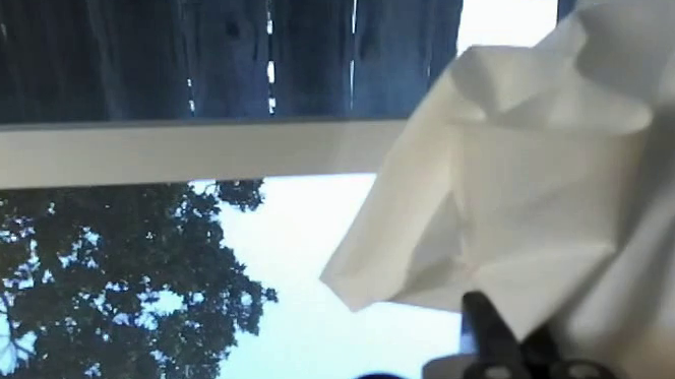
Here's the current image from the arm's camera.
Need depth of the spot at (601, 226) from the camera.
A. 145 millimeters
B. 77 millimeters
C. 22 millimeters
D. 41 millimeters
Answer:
A
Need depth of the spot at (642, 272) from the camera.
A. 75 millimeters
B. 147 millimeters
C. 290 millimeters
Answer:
B
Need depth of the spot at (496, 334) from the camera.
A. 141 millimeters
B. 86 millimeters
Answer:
A
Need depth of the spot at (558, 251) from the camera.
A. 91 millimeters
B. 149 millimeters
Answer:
B
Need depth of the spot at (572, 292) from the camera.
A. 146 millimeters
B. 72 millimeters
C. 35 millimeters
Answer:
A
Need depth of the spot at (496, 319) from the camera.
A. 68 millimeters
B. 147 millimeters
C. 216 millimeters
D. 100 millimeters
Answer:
B
